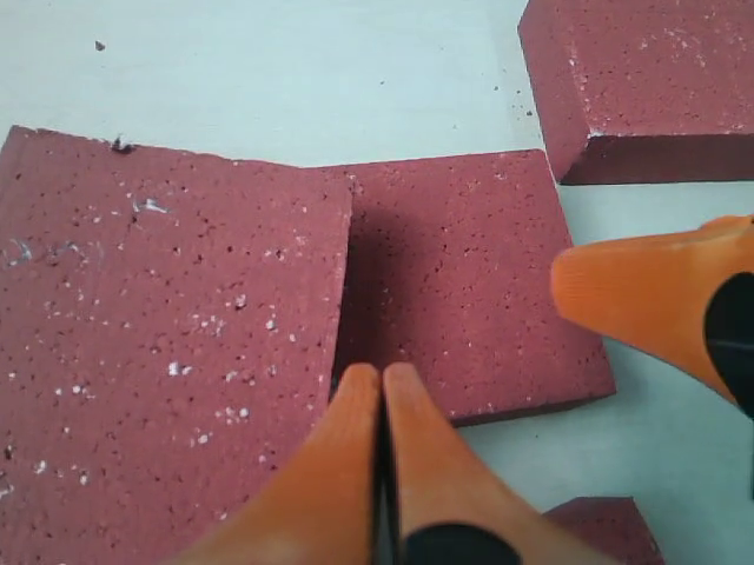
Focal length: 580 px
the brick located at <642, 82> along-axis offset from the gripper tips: 221 mm
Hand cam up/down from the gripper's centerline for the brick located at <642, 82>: up
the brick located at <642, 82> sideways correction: 139 mm right
